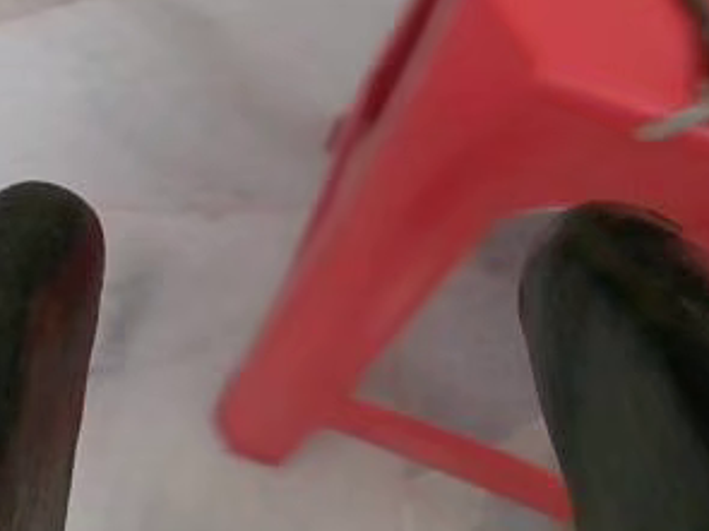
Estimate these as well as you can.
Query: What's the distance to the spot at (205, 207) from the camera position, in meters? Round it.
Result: About 0.83 m.
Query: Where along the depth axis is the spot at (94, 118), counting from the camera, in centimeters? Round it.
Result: Maybe 85 cm.
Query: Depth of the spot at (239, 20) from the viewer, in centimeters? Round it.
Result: Roughly 93 cm.
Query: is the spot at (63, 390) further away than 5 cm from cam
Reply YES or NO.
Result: YES
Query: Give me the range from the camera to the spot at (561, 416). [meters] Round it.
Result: It's 0.10 m away.
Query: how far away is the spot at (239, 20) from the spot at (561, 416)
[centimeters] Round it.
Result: Approximately 88 cm.
